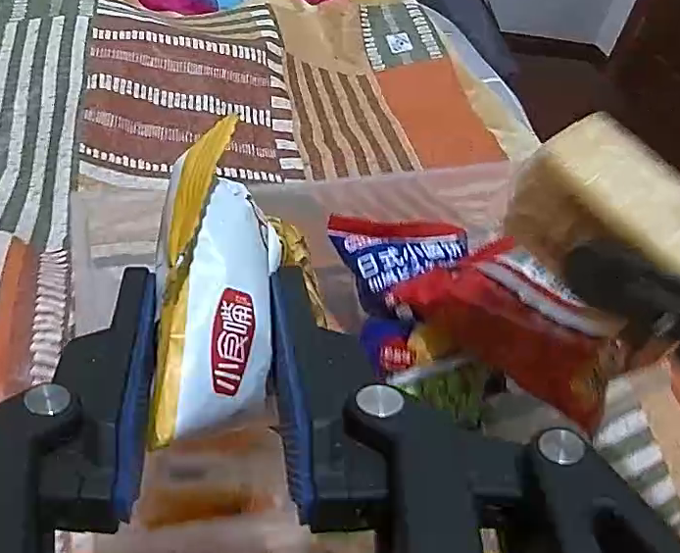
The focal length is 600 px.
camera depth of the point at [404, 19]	66.7 cm.
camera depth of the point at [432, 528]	6.8 cm.
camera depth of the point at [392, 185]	30.7 cm.
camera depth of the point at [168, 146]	46.1 cm.
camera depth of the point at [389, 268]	29.4 cm.
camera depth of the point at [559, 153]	16.7 cm.
